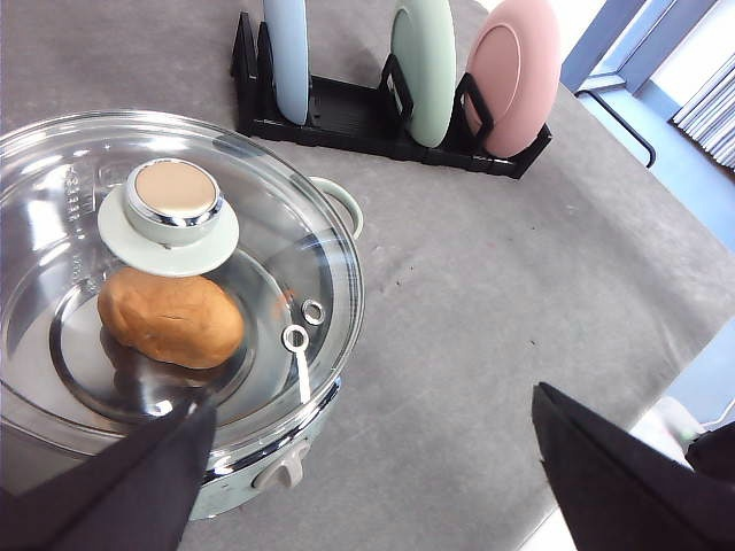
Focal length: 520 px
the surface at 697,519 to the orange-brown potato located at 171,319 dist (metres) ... 0.314
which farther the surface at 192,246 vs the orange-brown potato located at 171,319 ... orange-brown potato located at 171,319
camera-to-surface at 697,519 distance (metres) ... 0.072
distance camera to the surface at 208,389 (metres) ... 0.379
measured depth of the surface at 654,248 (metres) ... 0.793
